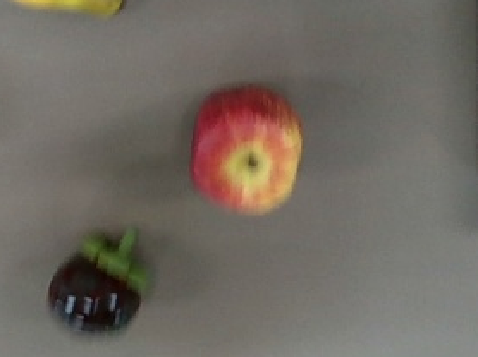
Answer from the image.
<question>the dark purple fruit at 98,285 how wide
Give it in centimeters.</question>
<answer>That'd be about 6.6 cm.</answer>
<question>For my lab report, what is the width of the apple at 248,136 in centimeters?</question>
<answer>I'd put it at 6.1 cm.</answer>
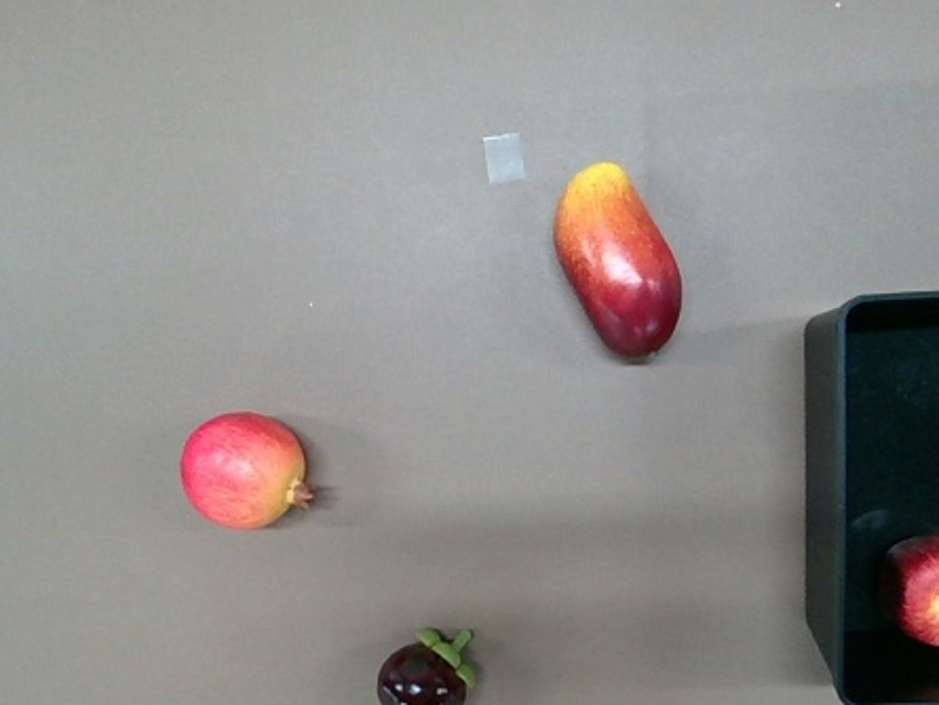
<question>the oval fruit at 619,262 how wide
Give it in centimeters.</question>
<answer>That'd be about 6.2 cm.</answer>
